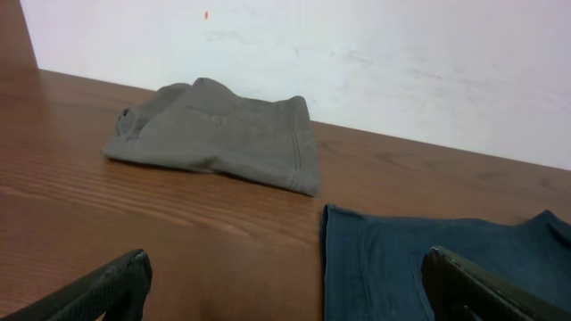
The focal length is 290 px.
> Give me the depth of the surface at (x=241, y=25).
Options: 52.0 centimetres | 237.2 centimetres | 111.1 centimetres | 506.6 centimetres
52.0 centimetres
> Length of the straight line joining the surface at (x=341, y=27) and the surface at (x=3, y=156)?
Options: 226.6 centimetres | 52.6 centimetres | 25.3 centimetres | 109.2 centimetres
52.6 centimetres
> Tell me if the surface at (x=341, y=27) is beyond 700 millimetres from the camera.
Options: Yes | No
No
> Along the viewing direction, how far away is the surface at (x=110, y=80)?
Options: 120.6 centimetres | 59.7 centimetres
59.7 centimetres
